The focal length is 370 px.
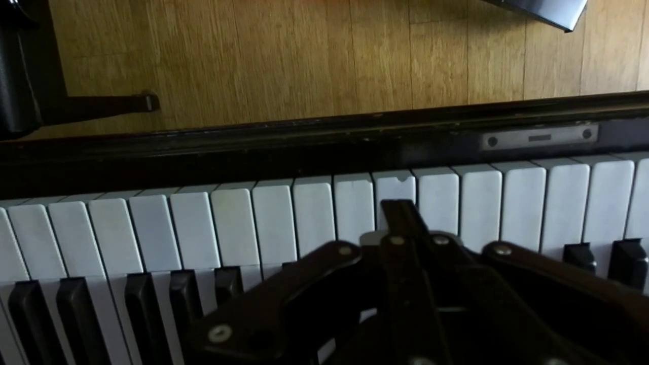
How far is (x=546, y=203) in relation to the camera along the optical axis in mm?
209

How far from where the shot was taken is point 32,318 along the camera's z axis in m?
0.22

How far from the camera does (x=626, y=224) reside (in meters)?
0.21

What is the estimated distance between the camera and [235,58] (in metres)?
0.91

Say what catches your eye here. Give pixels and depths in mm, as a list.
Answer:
- white key (395, 186): 207 mm

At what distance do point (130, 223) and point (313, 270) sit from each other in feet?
0.50

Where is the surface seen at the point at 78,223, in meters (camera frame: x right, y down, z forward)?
(-0.144, 0.023, 0.215)

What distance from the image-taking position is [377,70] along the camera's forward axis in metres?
0.91

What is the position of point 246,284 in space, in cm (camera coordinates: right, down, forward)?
(-4.9, 6.1, 22.6)

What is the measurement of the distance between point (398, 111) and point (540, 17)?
27.63 inches

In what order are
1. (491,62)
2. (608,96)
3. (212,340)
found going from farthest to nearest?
(491,62)
(608,96)
(212,340)

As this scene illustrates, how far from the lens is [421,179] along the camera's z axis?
206mm

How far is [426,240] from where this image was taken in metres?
0.13

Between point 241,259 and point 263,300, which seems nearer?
point 263,300

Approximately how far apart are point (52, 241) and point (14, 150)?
0.281ft

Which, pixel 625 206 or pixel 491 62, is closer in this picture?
pixel 625 206

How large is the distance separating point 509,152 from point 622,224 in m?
0.07

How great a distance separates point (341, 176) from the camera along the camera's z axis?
0.726 feet
